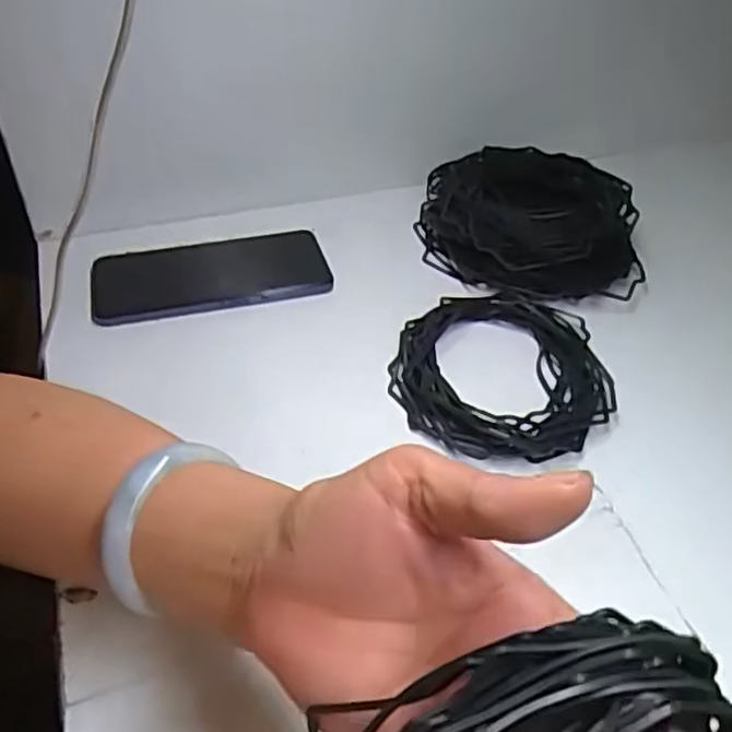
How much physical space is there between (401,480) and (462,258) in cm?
34.5

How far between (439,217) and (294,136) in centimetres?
12.6

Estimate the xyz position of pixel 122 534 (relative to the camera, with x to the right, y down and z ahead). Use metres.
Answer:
(-0.092, 0.064, 0.272)

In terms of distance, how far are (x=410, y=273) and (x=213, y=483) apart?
31.4cm

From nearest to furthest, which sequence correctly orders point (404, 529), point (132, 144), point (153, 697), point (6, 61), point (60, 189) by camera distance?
1. point (404, 529)
2. point (153, 697)
3. point (6, 61)
4. point (60, 189)
5. point (132, 144)

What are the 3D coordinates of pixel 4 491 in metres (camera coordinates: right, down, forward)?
(-0.160, 0.056, 0.320)

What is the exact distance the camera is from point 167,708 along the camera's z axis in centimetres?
30.3

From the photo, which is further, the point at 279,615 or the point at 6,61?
the point at 6,61

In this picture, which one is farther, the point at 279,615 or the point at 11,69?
the point at 11,69

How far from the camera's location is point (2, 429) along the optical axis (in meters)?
0.326

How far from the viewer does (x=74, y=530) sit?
314 mm

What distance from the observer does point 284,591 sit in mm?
220

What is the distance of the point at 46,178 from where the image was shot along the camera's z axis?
1.662 ft

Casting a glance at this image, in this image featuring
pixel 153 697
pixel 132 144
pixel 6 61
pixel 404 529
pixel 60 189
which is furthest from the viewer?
pixel 132 144

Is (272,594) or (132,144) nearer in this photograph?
(272,594)

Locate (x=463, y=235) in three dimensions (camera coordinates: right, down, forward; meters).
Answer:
(0.070, -0.093, 0.514)

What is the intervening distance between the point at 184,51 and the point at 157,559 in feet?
1.240

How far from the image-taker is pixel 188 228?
1.844 feet

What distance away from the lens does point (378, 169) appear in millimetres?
596

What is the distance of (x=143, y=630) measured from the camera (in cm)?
32.6

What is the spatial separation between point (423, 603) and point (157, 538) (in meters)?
0.111

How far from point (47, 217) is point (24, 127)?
7.0 centimetres

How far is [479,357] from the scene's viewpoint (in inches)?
18.71
